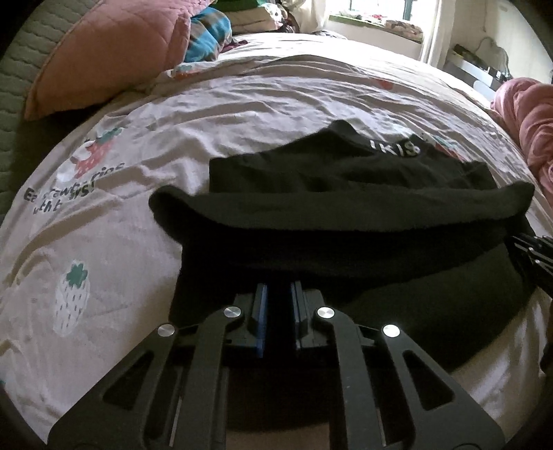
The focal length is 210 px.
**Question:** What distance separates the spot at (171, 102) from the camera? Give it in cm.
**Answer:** approximately 30.4 cm

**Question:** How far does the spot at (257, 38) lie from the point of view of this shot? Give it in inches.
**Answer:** approximately 33.2 in

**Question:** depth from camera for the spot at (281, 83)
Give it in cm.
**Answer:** approximately 33.5 cm

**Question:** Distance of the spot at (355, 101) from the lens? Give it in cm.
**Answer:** approximately 31.3 cm

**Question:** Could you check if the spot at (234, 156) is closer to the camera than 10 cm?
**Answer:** no

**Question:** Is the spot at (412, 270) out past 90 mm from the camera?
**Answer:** yes

